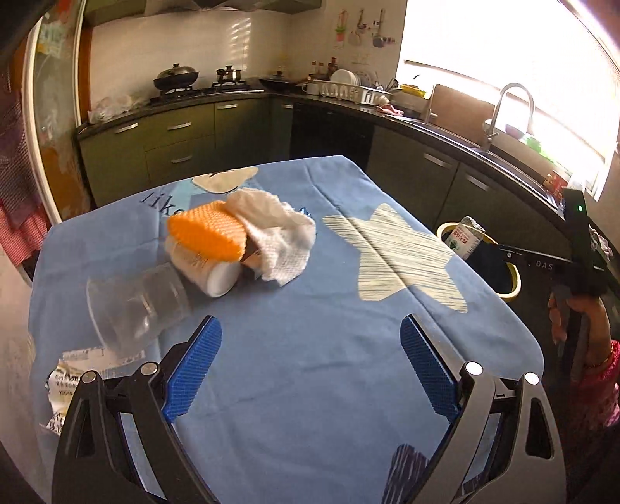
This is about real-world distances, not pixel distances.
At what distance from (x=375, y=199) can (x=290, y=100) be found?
116.3cm

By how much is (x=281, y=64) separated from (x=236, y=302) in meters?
2.24

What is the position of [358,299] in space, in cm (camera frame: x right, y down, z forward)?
(5.3, 4.5, 24.0)

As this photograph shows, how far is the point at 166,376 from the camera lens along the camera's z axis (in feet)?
0.21

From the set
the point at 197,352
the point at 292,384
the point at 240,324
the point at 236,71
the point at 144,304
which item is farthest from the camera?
the point at 236,71

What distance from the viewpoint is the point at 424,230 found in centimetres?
35.4

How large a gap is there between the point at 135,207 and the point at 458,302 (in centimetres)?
46.8

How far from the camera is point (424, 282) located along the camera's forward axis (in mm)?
266

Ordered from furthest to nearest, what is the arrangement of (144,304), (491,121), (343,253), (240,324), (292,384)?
(491,121), (343,253), (240,324), (292,384), (144,304)

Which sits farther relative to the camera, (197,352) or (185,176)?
(185,176)

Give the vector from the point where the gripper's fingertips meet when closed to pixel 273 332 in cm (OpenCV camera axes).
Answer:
(-3.0, 3.3, 7.2)

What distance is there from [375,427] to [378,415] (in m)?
0.01

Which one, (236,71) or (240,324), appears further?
(236,71)

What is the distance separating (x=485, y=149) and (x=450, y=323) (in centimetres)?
108.5

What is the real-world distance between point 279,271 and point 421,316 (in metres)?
0.16

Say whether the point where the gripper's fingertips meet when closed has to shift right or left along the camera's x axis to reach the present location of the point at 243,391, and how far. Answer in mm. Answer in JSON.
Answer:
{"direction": "left", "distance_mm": 49}

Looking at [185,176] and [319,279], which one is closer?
[319,279]

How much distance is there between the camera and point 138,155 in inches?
40.88

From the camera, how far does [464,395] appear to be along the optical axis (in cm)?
5.7

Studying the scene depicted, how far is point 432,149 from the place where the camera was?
716 mm

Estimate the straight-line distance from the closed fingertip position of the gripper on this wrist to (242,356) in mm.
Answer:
89

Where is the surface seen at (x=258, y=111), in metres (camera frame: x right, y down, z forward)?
(-0.321, -0.953, 1.352)

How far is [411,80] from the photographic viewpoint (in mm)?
1085

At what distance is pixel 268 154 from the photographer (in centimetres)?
161.2

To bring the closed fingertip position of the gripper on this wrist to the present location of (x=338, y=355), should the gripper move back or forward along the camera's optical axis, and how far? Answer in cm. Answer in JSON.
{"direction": "forward", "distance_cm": 6.1}

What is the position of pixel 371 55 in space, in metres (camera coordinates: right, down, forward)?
(0.433, -1.359, 1.145)

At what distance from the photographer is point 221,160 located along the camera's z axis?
1.42 meters
